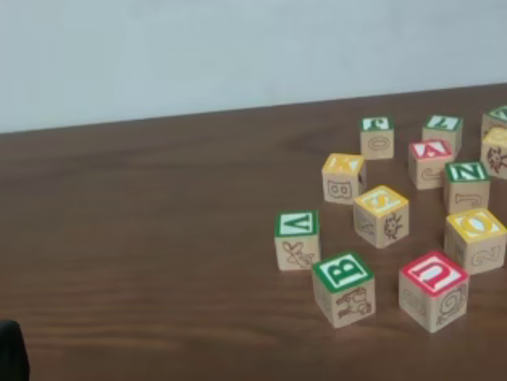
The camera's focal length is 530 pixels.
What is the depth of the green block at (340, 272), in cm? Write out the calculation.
True size ~ 2.8 cm
Opposite edges: (321, 280), (363, 264)
Size in pixels = sqrt((363 - 321)**2 + (280 - 264)**2) = 45 px
Depth = focal length * true size / size in pixels = 530 * 2.8 / 45 = 33.0 cm
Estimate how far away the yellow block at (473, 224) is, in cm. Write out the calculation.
True size ~ 2.9 cm
Opposite edges: (456, 229), (498, 219)
Size in pixels = sqrt((498 - 456)**2 + (229 - 219)**2) = 43 px
Depth = focal length * true size / size in pixels = 530 * 2.9 / 43 = 35.7 cm
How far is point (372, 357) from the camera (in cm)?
30.3
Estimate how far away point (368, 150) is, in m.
0.486
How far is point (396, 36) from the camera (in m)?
0.583
